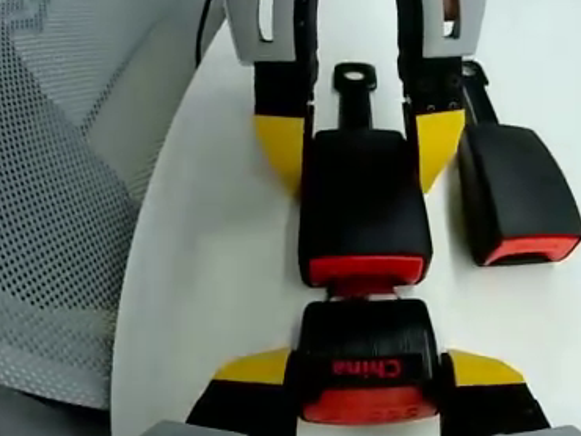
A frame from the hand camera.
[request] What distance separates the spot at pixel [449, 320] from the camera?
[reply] 13.3 centimeters
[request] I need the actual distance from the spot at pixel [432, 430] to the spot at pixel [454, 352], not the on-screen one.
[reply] 5.1 centimeters
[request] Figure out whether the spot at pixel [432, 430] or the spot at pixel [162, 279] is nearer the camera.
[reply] The spot at pixel [432, 430]
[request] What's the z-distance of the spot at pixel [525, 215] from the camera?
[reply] 11.8 centimeters
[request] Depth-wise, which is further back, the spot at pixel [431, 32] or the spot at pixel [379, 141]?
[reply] The spot at pixel [379, 141]
